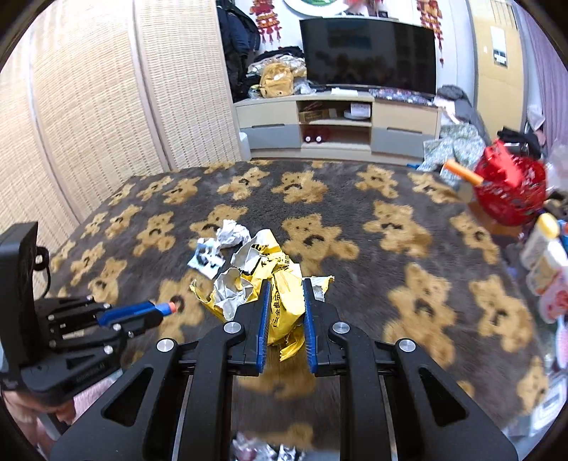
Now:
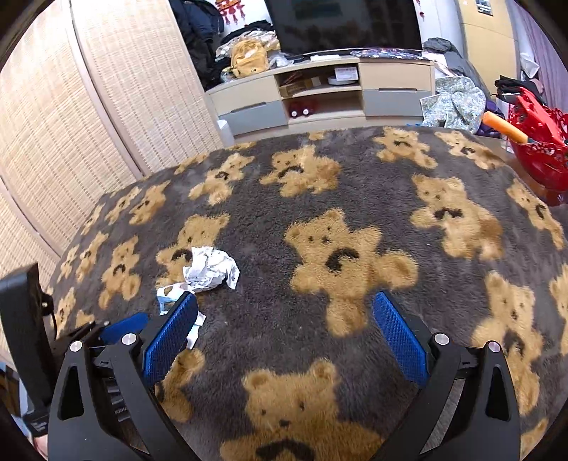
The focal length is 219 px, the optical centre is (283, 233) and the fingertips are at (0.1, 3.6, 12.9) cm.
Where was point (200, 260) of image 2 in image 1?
[228, 226]
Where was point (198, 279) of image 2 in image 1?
[225, 238]
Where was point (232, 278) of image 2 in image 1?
[246, 241]
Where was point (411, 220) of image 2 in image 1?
[363, 226]
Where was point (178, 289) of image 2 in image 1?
[212, 241]
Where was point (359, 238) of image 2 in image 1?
[326, 231]
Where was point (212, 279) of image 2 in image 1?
[234, 239]
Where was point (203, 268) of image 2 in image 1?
[230, 232]
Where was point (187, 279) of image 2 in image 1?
[219, 236]
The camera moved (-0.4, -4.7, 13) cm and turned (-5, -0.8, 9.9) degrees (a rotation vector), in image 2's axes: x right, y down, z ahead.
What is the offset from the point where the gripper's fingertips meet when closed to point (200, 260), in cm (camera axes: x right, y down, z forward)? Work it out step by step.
In image 1: (228, 226)
Lens distortion: small
Without the rotation = (228, 226) rotated by (5, 0.8, -9.9) degrees = (229, 216)
Disparity in y = 216 - 260 = -44 px
Pixels from centre = 216 - 233 = -17 px
Depth = (focal length × move down - pixels from centre × move ahead) / disparity = (219 × (-4.7) - (-17) × 13) / (-44) = (-1029.3 - (-221)) / (-44) = -808.3 / (-44) = 18.4 cm
Right of the camera ≈ -7.4 cm
Down from the camera ≈ 2.4 cm
From the fingertips = (right, down, depth) - fingertips = (-7.4, 2.4, 18.4) - (0.1, 3.6, 12.9) = (-7.5, -1.2, 5.5) cm
Is that point where the fingertips would close? no
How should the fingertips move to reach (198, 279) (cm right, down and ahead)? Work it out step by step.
In image 1: (225, 238)
Lens distortion: too large to triangulate
Estimated depth ≈ 18.1 cm
Right of the camera ≈ -7.5 cm
Down from the camera ≈ 4.1 cm
From the fingertips = (right, down, depth) - fingertips = (-7.5, 4.1, 18.1) - (0.1, 3.6, 12.9) = (-7.6, 0.5, 5.2) cm
Is that point where the fingertips would close? no
